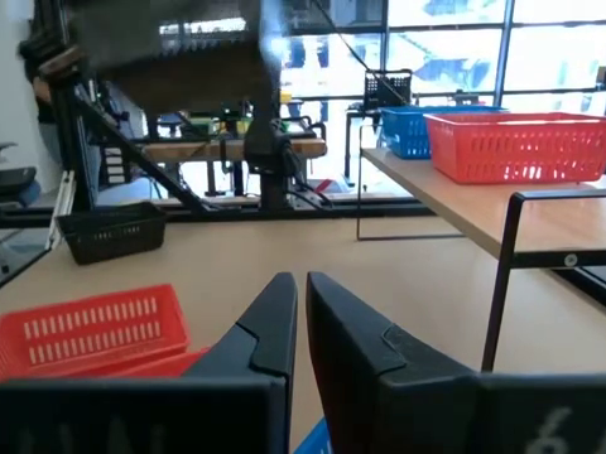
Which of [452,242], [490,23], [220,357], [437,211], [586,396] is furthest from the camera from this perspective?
[490,23]

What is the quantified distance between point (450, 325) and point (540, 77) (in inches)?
145.71

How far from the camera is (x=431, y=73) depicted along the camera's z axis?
133.90 inches

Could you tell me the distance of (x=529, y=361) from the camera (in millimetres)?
382

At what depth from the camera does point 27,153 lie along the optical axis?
2.913 meters

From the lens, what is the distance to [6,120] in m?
2.851

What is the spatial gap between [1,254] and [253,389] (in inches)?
120.21

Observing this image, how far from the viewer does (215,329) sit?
0.417 meters

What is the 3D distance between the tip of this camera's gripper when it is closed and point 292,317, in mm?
30

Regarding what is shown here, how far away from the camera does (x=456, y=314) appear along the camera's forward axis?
1.482 feet

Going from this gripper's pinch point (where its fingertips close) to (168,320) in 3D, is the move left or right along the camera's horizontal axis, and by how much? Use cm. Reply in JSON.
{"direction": "left", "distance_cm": 13.4}

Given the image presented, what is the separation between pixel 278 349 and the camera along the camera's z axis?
0.065 metres

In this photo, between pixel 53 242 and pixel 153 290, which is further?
pixel 53 242

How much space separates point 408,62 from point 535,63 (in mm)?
1003

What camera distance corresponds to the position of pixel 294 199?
803mm

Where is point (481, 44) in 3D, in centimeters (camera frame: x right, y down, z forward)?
(140.2, -144.0, 335.4)

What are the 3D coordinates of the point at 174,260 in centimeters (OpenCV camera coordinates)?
(-18.9, 4.9, 59.3)

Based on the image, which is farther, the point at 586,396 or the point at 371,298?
the point at 371,298

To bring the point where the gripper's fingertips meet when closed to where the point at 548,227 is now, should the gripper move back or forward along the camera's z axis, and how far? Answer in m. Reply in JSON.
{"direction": "forward", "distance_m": 0.151}

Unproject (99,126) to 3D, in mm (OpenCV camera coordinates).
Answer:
(-365, -180, 707)

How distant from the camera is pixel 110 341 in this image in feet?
1.281

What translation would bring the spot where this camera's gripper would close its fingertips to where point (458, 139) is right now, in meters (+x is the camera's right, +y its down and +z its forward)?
(0.140, -0.099, 0.277)

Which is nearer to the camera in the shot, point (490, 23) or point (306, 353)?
point (306, 353)

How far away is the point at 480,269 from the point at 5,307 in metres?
0.603

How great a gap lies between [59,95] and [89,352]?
51.5 centimetres

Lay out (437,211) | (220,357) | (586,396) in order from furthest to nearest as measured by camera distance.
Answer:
(437,211)
(220,357)
(586,396)

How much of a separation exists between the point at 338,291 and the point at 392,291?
42.1cm
